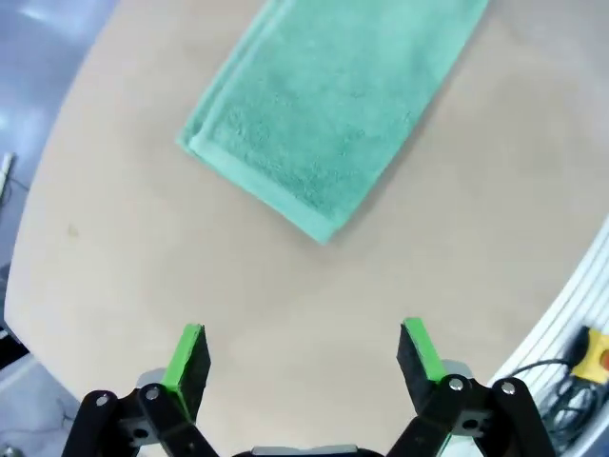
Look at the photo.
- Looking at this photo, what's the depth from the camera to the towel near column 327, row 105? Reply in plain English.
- The towel near column 327, row 105 is at a depth of 29.7 centimeters.
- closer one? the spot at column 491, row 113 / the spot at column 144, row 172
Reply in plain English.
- Between the spot at column 491, row 113 and the spot at column 144, row 172, the one that comes first in depth is the spot at column 491, row 113.
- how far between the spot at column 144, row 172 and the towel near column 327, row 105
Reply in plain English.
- distance from the spot at column 144, row 172 to the towel near column 327, row 105 is roughly 19.8 centimeters
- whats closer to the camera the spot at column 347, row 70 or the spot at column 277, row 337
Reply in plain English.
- In the comparison between the spot at column 347, row 70 and the spot at column 277, row 337, the closer to the camera is the spot at column 347, row 70.
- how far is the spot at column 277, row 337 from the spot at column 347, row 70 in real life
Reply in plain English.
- The spot at column 277, row 337 lies at a distance from the spot at column 347, row 70 of about 26.9 centimeters.
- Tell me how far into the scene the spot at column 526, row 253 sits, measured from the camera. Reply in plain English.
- The spot at column 526, row 253 lies at roughly 29.8 centimeters from the camera.
